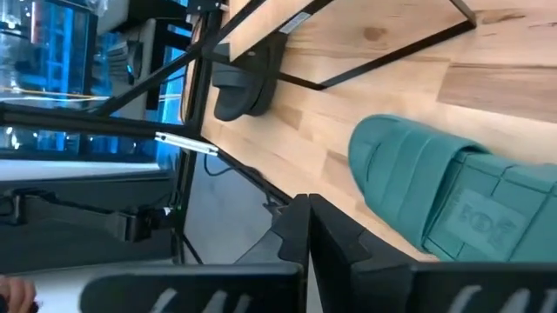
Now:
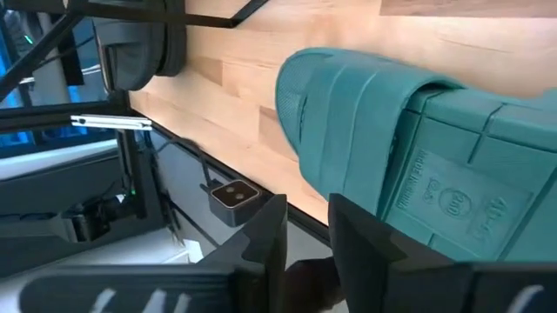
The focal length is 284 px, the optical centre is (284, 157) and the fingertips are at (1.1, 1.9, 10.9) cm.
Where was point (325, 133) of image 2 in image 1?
[392, 171]
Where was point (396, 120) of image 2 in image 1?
[446, 164]
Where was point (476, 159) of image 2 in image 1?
[495, 194]
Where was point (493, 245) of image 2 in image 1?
[504, 251]
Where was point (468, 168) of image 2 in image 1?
[490, 199]
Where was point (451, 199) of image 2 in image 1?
[478, 219]
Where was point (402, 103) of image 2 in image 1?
[452, 155]
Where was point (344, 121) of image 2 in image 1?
[408, 163]
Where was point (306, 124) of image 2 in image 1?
[375, 167]
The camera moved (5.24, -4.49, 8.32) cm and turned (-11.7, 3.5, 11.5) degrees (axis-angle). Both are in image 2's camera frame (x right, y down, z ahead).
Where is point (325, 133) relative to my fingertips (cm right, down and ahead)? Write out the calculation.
Match in image 1: (392, 171)
Lens distortion: small
Corrected for the turn = (392, 171) rotated by (11.7, -3.5, -11.5) degrees = (369, 93)
Shift in x = 369 − 325 = 44 px
Pixels from centre = 369 − 284 = 85 px
Depth = (focal length × move right − pixels from centre × move ahead) / shift = (284 × 5.24 − 85 × 8.32) / 44 = (1488.16 − 707.2) / 44 = 780.96 / 44 = 17.7 cm
Right of the camera = (x − centre x) × depth / focal length = (325 − 284) × 17.7 / 284 = 2.6 cm
Down from the camera = (y − centre y) × depth / focal length = (133 − 157) × 17.7 / 284 = -1.5 cm
From the fingertips = (right, down, depth) − fingertips = (2.6, -1.5, 17.7) − (1.1, 1.9, 10.9) = (1.5, -3.4, 6.8) cm
Between the fingers? no
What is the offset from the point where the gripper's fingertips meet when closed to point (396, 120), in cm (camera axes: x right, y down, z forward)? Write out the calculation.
Match in image 1: (446, 164)
Lens distortion: small
Corrected for the turn = (446, 164) rotated by (11.7, -3.5, -11.5) degrees = (420, 76)
Shift in y = 76 − 120 = -44 px
Pixels from centre = 76 − 157 = -81 px
Depth = (focal length × move down − pixels from centre × move ahead) / shift = (284 × (-4.49) − (-81) × 8.32) / (-44) = (-1275.16 − (-673.92)) / (-44) = -601.24 / (-44) = 13.7 cm
Right of the camera = (x − centre x) × depth / focal length = (396 − 284) × 13.7 / 284 = 5.4 cm
Down from the camera = (y − centre y) × depth / focal length = (120 − 157) × 13.7 / 284 = -1.8 cm
From the fingertips = (right, down, depth) − fingertips = (5.4, -1.8, 13.7) − (1.1, 1.9, 10.9) = (4.3, -3.7, 2.8) cm
Between the fingers? no
